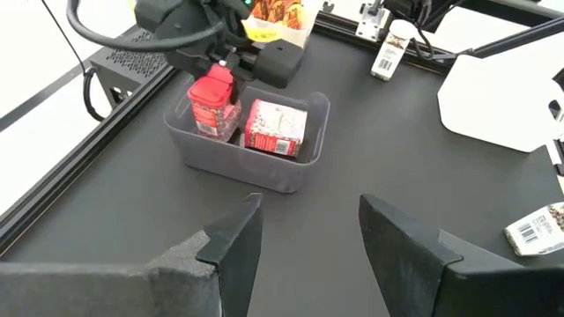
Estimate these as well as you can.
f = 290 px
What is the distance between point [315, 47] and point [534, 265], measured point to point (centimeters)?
54.0 cm
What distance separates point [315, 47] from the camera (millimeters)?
632 mm
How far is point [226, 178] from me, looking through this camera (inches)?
15.7 in
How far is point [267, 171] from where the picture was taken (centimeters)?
36.8 cm
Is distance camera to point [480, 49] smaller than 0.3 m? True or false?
False
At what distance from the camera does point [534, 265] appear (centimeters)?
38.8 cm
